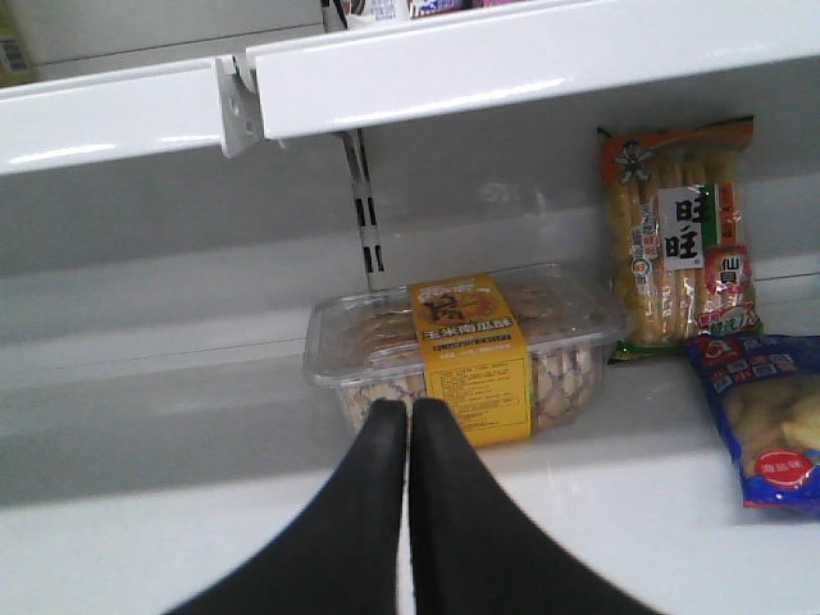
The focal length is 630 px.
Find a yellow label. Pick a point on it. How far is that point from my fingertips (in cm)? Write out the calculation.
Where the fingertips would meet: pixel (409, 446), depth ≈ 12.0 cm
Yellow label: pixel (468, 352), depth ≈ 43.1 cm
Ahead = object depth − fingertip depth = 43.1 − 12.0 = 31.1 cm
Right of the fingertips ≈ 4.0 cm
Down from the fingertips ≈ 1.4 cm
Total distance = √(ahead² + right² + down²) = √(31.1² + 4.0² + 1.4²) = 31.4 cm
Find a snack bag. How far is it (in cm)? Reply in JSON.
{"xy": [678, 236], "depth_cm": 54.0}
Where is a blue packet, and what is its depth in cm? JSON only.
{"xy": [768, 424], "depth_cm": 40.5}
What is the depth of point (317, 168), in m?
0.598
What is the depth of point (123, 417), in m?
0.602
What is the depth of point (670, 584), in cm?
34.0
